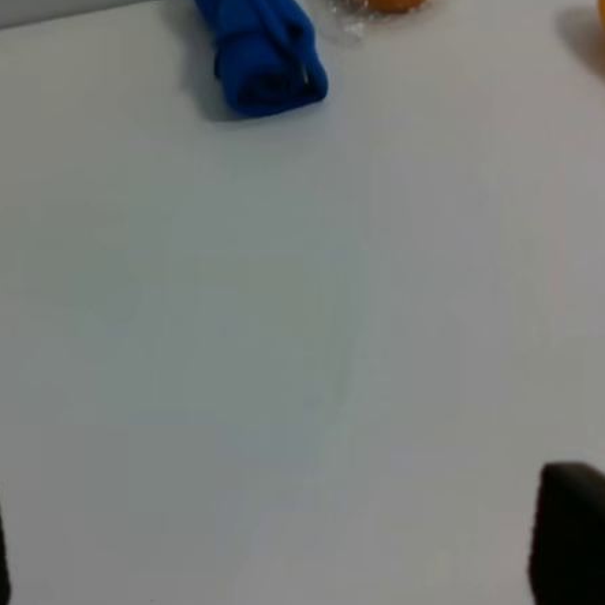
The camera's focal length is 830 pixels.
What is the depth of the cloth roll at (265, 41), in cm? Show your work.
Physical span ≈ 5.1 cm
Endpoints: (215, 56), (312, 28)
Span in pixels = √((312 - 215)² + (56 - 28)²) = 101 px
Distance from the camera = focal length × physical span / span in pixels = 830 × 5.1 / 101 = 41.9 cm
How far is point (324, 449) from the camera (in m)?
0.32
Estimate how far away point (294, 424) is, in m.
0.33
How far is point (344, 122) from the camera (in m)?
0.43
